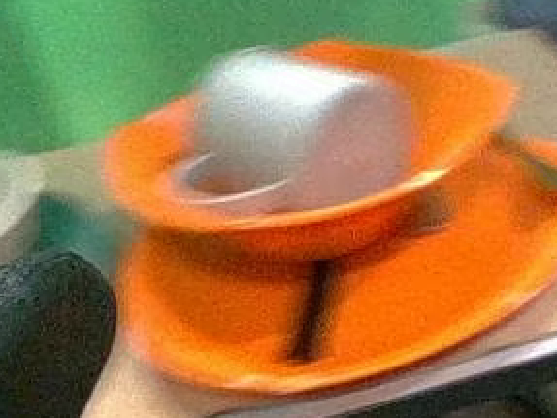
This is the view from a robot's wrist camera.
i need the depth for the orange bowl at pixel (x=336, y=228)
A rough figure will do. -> 13 in.
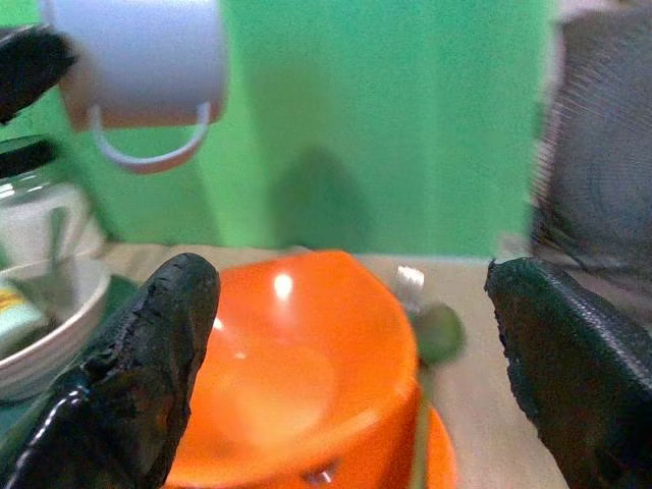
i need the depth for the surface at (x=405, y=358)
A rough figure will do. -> 9 in.
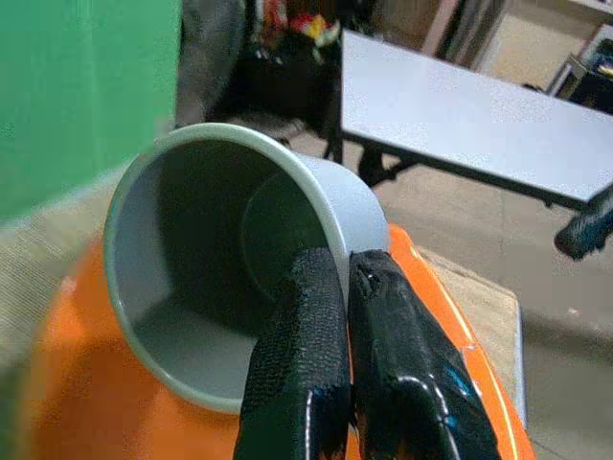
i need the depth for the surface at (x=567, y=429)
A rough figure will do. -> 37 in.
